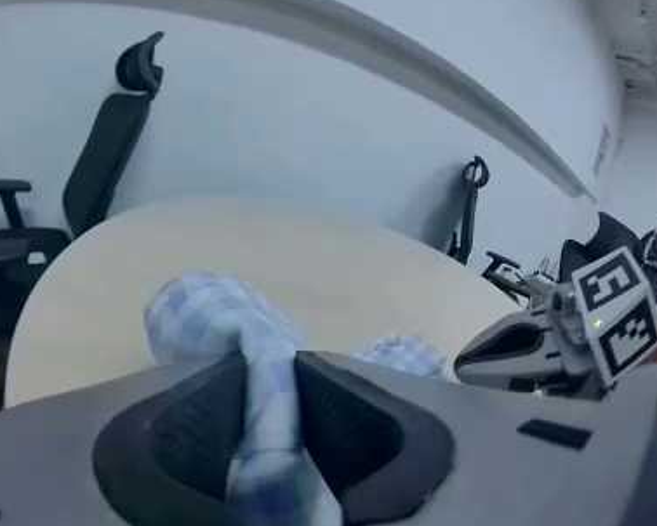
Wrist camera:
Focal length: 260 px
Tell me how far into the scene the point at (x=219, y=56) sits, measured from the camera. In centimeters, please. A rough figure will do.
Around 73 cm.
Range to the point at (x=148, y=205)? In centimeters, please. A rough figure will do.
Around 50 cm.
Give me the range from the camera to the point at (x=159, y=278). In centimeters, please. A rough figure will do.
Around 32 cm.
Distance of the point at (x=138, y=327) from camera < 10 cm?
No.
